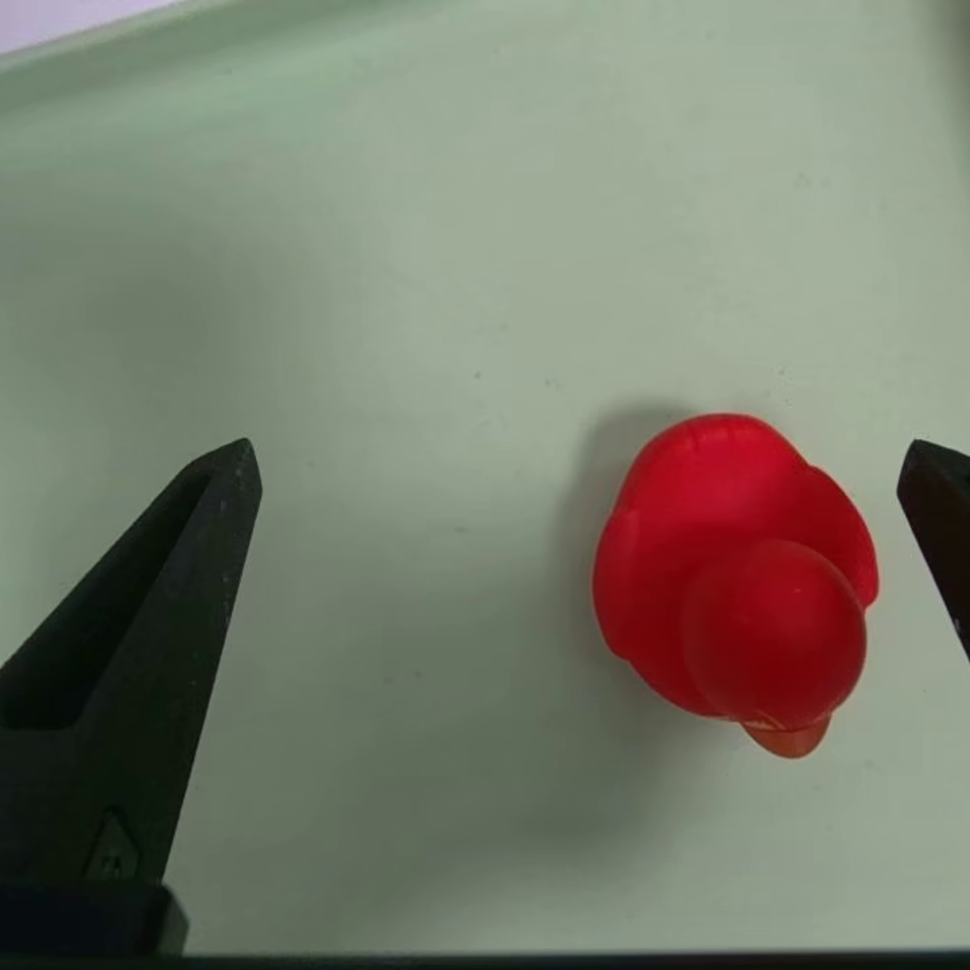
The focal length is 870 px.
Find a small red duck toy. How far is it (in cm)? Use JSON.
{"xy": [734, 578], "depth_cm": 12.5}
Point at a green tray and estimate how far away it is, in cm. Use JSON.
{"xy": [54, 270], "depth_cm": 17.2}
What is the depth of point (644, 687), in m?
0.161
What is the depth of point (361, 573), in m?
0.165
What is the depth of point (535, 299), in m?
0.168
